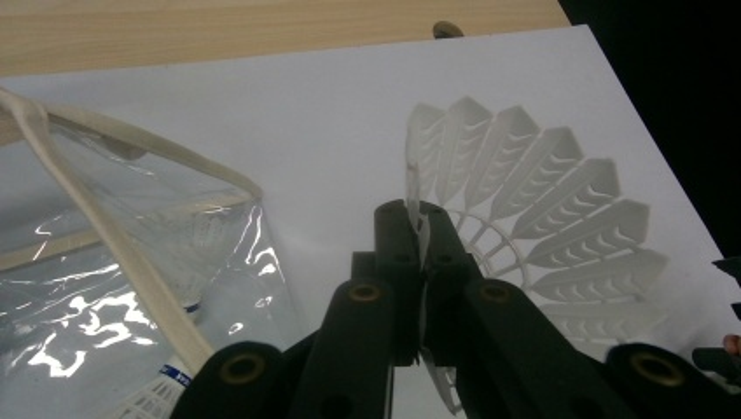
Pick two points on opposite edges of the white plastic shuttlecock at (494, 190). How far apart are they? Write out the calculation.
True size ~ 10.0 cm
Edge pixels: (408, 138), (650, 285)
Size in the image = sqrt((650 - 408)**2 + (285 - 138)**2) = 283 px
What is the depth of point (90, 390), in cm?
26.2
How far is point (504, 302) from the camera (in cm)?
6.8
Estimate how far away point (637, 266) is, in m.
0.133
